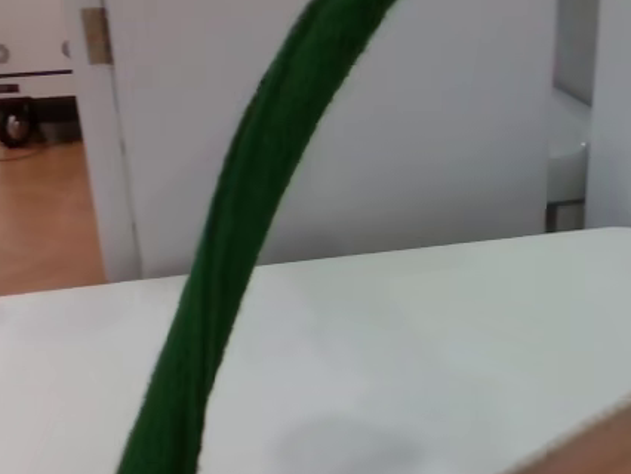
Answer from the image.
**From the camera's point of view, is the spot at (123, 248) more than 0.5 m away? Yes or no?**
Yes.

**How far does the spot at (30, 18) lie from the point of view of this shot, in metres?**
3.804

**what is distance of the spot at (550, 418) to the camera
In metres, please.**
0.519

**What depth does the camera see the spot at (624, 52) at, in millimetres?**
769

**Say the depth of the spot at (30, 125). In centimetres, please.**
402.5

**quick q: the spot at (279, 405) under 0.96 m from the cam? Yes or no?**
Yes.

